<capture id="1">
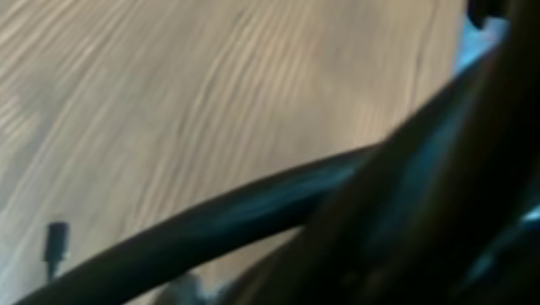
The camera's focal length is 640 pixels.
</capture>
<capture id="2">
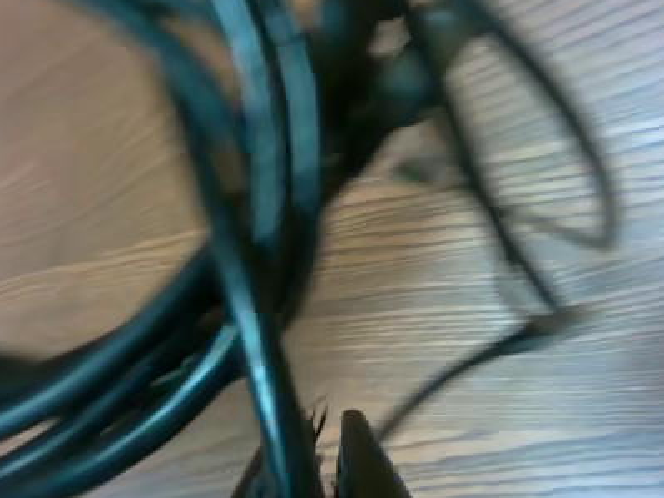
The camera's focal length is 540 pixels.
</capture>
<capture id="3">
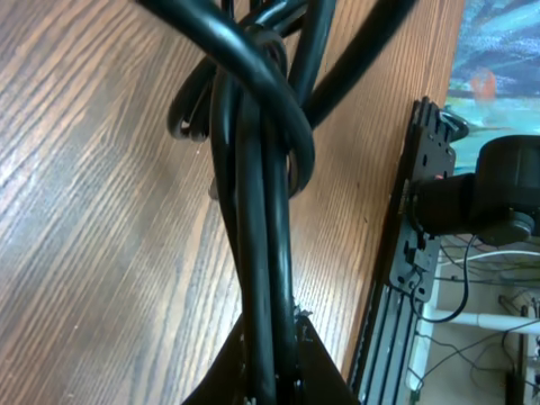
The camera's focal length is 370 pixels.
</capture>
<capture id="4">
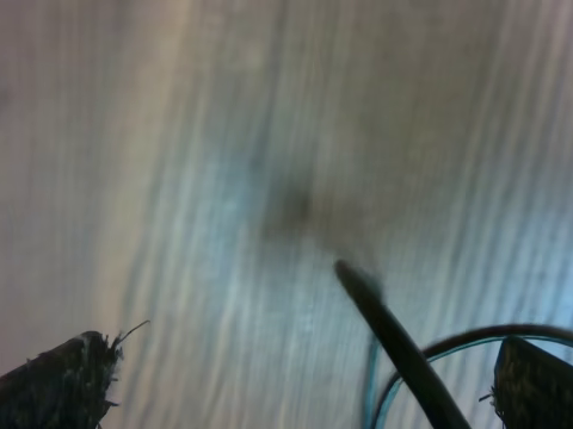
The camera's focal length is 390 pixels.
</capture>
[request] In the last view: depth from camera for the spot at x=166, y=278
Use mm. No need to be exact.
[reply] That's 197 millimetres.
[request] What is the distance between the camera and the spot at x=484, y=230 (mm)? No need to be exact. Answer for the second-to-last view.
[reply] The camera is 321 millimetres from the spot at x=484, y=230.
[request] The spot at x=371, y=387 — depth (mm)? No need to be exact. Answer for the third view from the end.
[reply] 369 millimetres, roughly.
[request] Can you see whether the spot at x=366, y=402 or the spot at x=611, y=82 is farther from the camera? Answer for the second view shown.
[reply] The spot at x=366, y=402 is farther.
